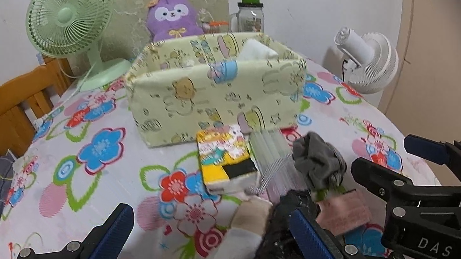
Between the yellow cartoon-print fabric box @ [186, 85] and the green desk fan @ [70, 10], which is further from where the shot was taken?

the green desk fan

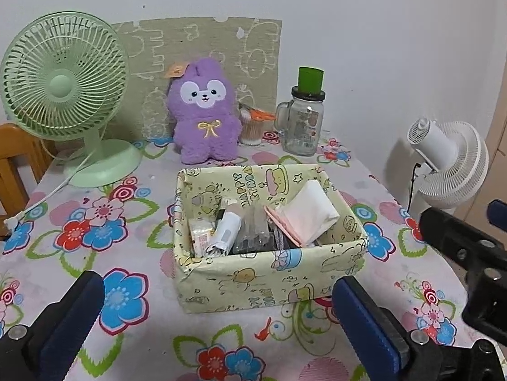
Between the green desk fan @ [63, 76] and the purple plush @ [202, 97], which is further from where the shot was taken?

the purple plush

